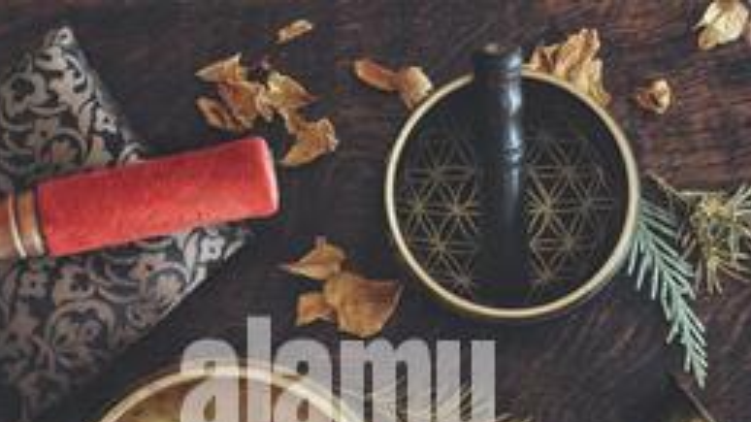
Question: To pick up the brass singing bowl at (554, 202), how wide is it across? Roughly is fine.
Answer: I'd estimate 0.10 metres.

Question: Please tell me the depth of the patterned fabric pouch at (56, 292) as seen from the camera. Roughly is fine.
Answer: 1.05 metres from the camera.

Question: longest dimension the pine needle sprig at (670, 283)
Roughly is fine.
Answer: My estimate is 0.08 metres.

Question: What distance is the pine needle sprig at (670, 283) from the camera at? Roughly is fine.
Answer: 1.06 metres or so.

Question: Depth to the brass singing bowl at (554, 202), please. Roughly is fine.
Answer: The camera is 1.06 metres from the brass singing bowl at (554, 202).

